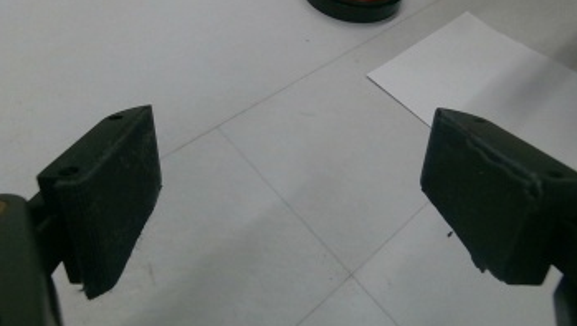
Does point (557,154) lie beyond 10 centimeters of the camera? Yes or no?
Yes.
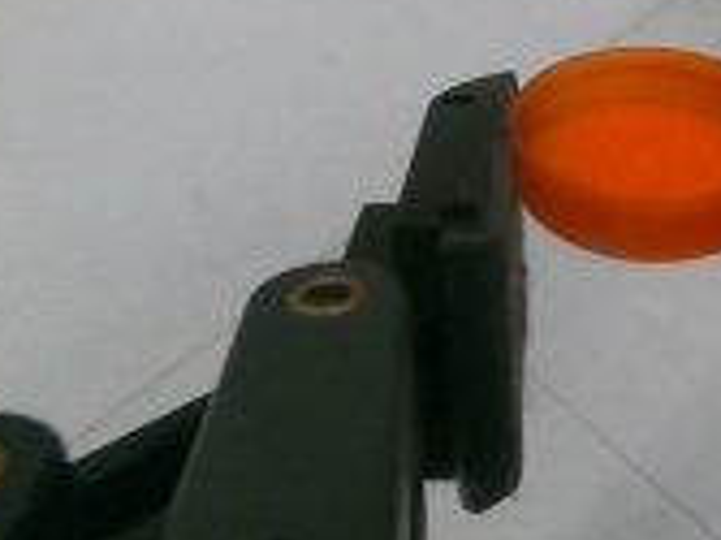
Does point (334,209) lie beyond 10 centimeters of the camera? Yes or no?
Yes.
